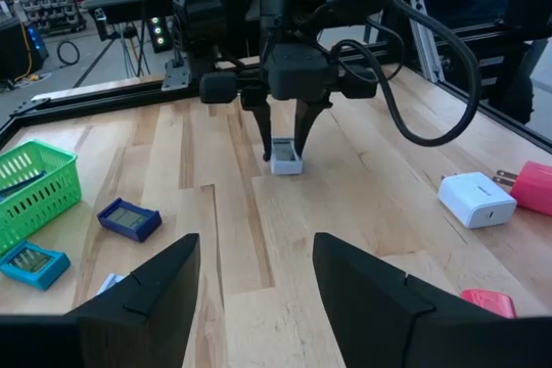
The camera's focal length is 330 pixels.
(1) Given that the blue charger at pixel (34,265) won't move, must the white charger at pixel (474,198) go left or right to reach it?
Solution: Left
(2) After a forward step of 40 centimeters, would the gripper's fingertips sit beyond the white charger at pixel (474,198)? True or false?
Solution: True
(3) Would the fingertips move past the blue charger at pixel (34,265) with the gripper advancing 20 centimeters? True or false?
Solution: True
